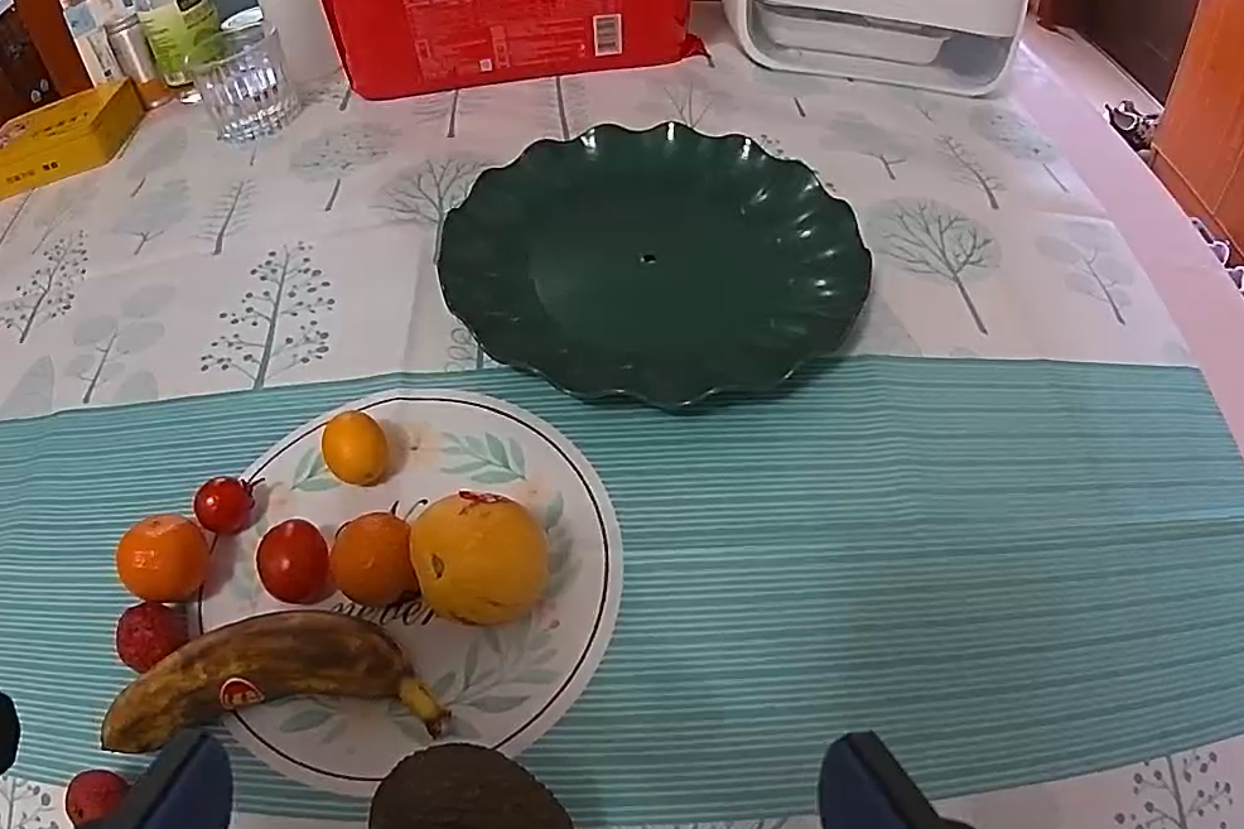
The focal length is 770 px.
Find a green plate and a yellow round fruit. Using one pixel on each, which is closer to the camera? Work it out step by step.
Green plate: pixel (673, 265), depth ≈ 41.4 cm
Yellow round fruit: pixel (476, 549), depth ≈ 28.9 cm
Depths: 28.9 < 41.4
Closer: yellow round fruit
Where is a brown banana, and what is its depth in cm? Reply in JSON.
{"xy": [294, 652], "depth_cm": 29.4}
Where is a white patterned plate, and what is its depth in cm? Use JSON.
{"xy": [511, 680], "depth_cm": 31.2}
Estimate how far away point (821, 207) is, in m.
0.409
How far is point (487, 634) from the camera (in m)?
0.324
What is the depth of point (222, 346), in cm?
43.6
